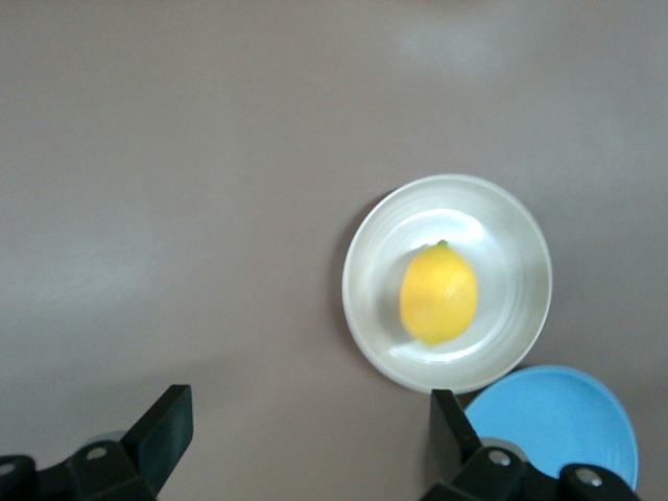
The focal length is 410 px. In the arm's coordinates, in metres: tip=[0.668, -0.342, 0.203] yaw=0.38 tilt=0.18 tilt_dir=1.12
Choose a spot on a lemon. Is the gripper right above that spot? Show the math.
Lemon: at (439, 286)
Spot straight below the gripper: (297, 330)
Gap right in the image ≈ 0.113 m
Gap up in the image ≈ 0.040 m
Image right, in the arm's axes = (cos(yaw), sin(yaw)) = (cos(0.38), sin(0.38)) = (0.929, 0.371)
Image up, in the arm's axes = (-sin(yaw), cos(yaw)) = (-0.371, 0.929)
Move = gap right × image right + gap up × image up = 0.113 × (0.929, 0.371) + 0.040 × (-0.371, 0.929) = (0.090, 0.079) m
Goal = tip + move = (0.668, -0.342) + (0.090, 0.079) = (0.758, -0.263) m
Distance to move = √(0.090² + 0.079²) = 0.120 m
Lined up (within 0.02 m)? 0.120 ≥ 0.02, so no
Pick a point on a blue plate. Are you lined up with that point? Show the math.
Blue plate: at (557, 412)
Spot straight below the gripper: (297, 330)
Gap right in the image ≈ 0.254 m
Gap up in the image ≈ -0.090 m
Image right, in the arm's axes = (cos(yaw), sin(yaw)) = (cos(0.38), sin(0.38)) = (0.929, 0.371)
Image up, in the arm's axes = (-sin(yaw), cos(yaw)) = (-0.371, 0.929)
Move = gap right × image right + gap up × image up = 0.254 × (0.929, 0.371) + (-0.090) × (-0.371, 0.929) = (0.269, 0.011) m
Goal = tip + move = (0.668, -0.342) + (0.269, 0.011) = (0.937, -0.331) m
Distance to move = √(0.269² + 0.011²) = 0.269 m
Lined up (within 0.02 m)? 0.269 ≥ 0.02, so no
